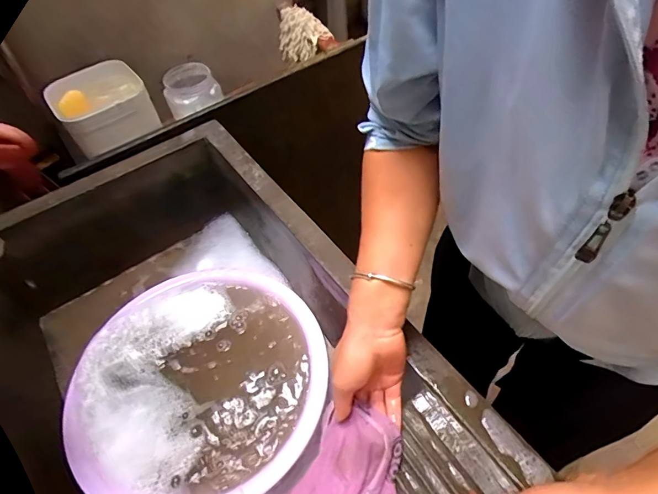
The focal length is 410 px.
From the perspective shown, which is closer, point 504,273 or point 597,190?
point 597,190

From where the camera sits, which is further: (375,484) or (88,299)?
(88,299)

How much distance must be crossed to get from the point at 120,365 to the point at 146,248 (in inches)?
11.62

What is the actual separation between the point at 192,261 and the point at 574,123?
75.5cm

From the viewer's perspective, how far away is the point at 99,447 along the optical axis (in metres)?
0.518

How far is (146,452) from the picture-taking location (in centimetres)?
51.4

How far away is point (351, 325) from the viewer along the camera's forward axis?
40.5 cm

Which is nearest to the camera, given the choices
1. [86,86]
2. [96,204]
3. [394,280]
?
[394,280]

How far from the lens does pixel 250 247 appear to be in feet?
2.712

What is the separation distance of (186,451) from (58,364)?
0.350 meters

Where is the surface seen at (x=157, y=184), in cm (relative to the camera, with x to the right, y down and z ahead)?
(-30.5, -11.1, 73.1)

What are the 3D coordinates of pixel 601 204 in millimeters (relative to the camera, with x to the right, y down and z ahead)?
(141, -22, 212)

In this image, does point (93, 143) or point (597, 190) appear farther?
point (93, 143)

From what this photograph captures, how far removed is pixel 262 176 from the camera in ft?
2.180

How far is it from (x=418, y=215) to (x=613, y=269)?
18.3 centimetres

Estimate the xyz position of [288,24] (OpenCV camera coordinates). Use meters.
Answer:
(-0.117, -0.642, 1.184)

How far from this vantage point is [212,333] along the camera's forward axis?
619 mm

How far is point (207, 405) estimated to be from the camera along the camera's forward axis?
555 mm

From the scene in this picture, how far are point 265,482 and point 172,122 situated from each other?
2.138 ft

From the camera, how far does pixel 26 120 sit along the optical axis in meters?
1.071

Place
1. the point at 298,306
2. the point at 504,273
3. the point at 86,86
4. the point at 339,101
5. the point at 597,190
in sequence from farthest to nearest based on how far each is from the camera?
the point at 339,101
the point at 86,86
the point at 298,306
the point at 504,273
the point at 597,190

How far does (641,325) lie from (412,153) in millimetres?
212

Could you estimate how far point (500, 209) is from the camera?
283 millimetres
